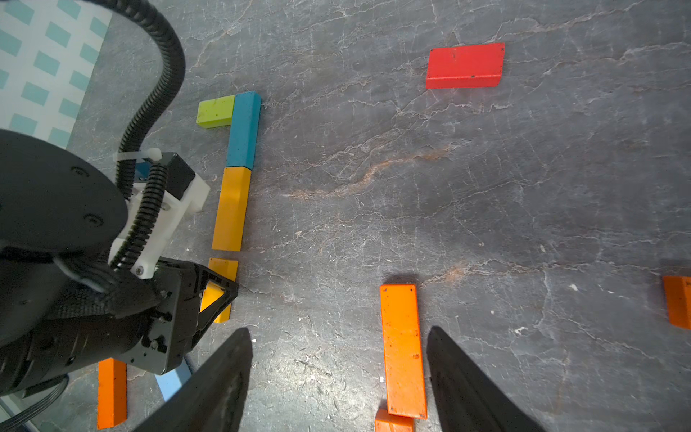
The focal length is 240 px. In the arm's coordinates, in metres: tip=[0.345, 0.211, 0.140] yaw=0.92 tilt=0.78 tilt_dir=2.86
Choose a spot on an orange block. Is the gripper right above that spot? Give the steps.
Orange block: pixel (401, 347)
Where the gripper would land: (386, 310)
Offset right in the picture ≈ 0.011 m
Offset up in the picture ≈ -0.027 m
Picture right, in the arm's axes = (cos(yaw), sin(yaw)) = (cos(0.92), sin(0.92)) = (0.606, 0.796)
Picture up, in the arm's axes = (-sin(yaw), cos(yaw)) = (-0.796, 0.606)
Move = offset right × picture right + offset up × picture up = 0.011 × (0.606, 0.796) + (-0.027) × (-0.796, 0.606) = (0.028, -0.008) m
Goal = tip + move = (0.345, 0.211) + (0.028, -0.008) = (0.373, 0.203) m
Distance to move = √(0.028² + (-0.008)²) = 0.029 m
Lined up (within 0.02 m)? 0.029 ≥ 0.02, so no
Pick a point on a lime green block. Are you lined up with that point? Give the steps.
Lime green block: pixel (216, 111)
Where the gripper would land: (386, 310)
Offset right in the picture ≈ -0.208 m
Offset up in the picture ≈ 0.215 m
Picture right, in the arm's axes = (cos(yaw), sin(yaw)) = (cos(0.92), sin(0.92)) = (0.606, 0.796)
Picture up, in the arm's axes = (-sin(yaw), cos(yaw)) = (-0.796, 0.606)
Move = offset right × picture right + offset up × picture up = -0.208 × (0.606, 0.796) + 0.215 × (-0.796, 0.606) = (-0.297, -0.035) m
Goal = tip + move = (0.345, 0.211) + (-0.297, -0.035) = (0.048, 0.176) m
Distance to move = √((-0.297)² + (-0.035)²) = 0.299 m
Lined up (within 0.02 m)? 0.299 ≥ 0.02, so no
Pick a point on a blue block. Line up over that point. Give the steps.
Blue block: pixel (244, 129)
Where the gripper would land: (386, 310)
Offset right in the picture ≈ -0.162 m
Offset up in the picture ≈ 0.182 m
Picture right, in the arm's axes = (cos(yaw), sin(yaw)) = (cos(0.92), sin(0.92)) = (0.606, 0.796)
Picture up, in the arm's axes = (-sin(yaw), cos(yaw)) = (-0.796, 0.606)
Move = offset right × picture right + offset up × picture up = -0.162 × (0.606, 0.796) + 0.182 × (-0.796, 0.606) = (-0.243, -0.019) m
Goal = tip + move = (0.345, 0.211) + (-0.243, -0.019) = (0.102, 0.192) m
Distance to move = √((-0.243)² + (-0.019)²) = 0.244 m
Lined up before moving (within 0.02 m)? 0.244 ≥ 0.02, so no
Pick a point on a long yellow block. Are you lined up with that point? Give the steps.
Long yellow block: pixel (231, 207)
Where the gripper would land: (386, 310)
Offset right in the picture ≈ -0.172 m
Offset up in the picture ≈ 0.094 m
Picture right, in the arm's axes = (cos(yaw), sin(yaw)) = (cos(0.92), sin(0.92)) = (0.606, 0.796)
Picture up, in the arm's axes = (-sin(yaw), cos(yaw)) = (-0.796, 0.606)
Move = offset right × picture right + offset up × picture up = -0.172 × (0.606, 0.796) + 0.094 × (-0.796, 0.606) = (-0.179, -0.080) m
Goal = tip + move = (0.345, 0.211) + (-0.179, -0.080) = (0.166, 0.131) m
Distance to move = √((-0.179)² + (-0.080)²) = 0.196 m
Lined up (within 0.02 m)? 0.196 ≥ 0.02, so no
